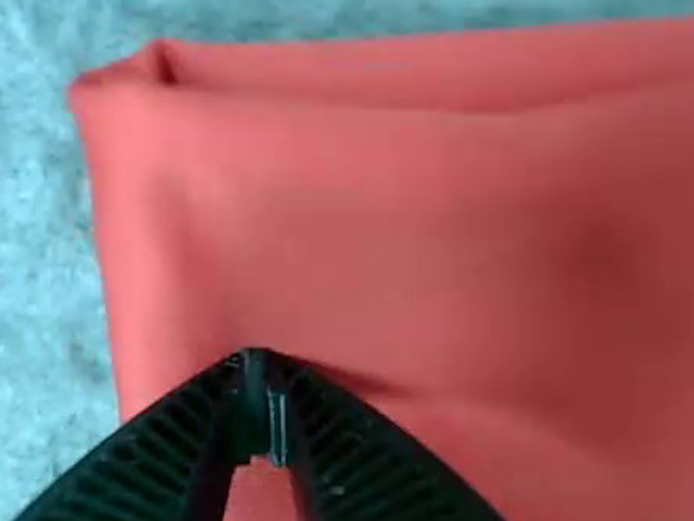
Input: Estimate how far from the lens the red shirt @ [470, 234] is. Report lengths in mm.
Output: 128 mm
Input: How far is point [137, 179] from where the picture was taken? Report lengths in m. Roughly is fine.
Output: 0.12 m
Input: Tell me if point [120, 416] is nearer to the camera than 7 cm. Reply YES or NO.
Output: NO
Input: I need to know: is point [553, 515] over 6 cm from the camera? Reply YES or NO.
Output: YES
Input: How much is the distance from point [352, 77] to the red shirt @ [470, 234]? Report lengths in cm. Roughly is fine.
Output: 3 cm
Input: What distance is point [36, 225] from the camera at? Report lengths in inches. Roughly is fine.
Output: 5 in
